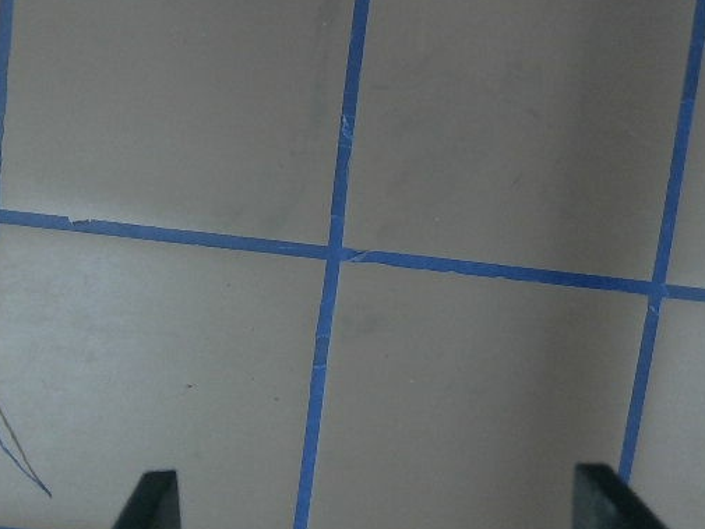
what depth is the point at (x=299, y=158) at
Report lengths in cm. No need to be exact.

It's about 46 cm away.

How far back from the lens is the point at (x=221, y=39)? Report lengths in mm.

444 mm.

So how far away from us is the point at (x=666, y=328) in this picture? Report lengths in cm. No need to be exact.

I'd say 49 cm.

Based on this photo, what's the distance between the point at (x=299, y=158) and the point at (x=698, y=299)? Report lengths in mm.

roughly 310 mm

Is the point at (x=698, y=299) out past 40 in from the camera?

No

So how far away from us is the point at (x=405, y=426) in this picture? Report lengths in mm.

The point at (x=405, y=426) sits about 490 mm away.

